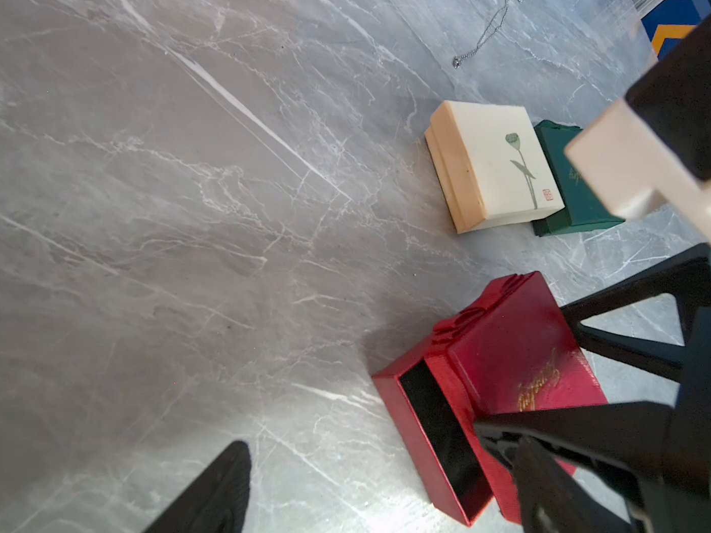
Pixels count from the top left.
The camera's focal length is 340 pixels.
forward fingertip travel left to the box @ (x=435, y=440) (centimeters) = 6.6
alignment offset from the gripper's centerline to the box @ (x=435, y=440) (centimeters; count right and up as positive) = (2.8, -8.0)
